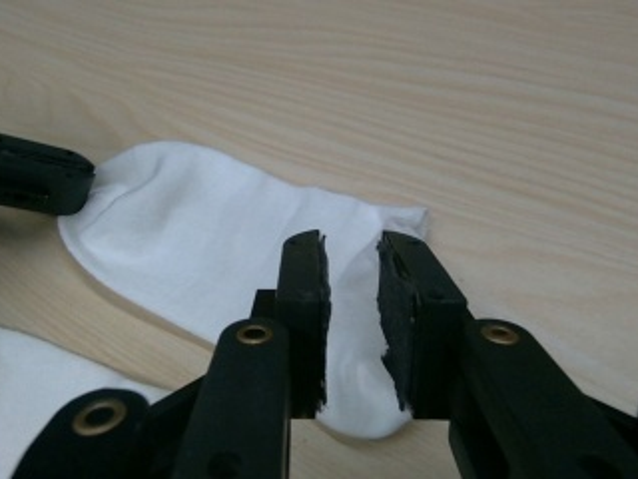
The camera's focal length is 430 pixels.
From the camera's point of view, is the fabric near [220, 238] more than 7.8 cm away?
yes
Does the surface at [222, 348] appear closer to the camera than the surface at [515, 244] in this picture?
yes
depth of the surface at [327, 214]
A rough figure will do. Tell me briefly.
The camera is 19 cm from the surface at [327, 214].
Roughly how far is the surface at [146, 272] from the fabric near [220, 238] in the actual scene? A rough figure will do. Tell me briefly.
Close to 3 cm.
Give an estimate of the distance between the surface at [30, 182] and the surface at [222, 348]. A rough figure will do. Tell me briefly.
That's roughly 16 cm.
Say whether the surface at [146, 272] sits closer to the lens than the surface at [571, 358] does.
no
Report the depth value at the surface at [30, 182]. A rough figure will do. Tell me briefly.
Roughly 18 cm.
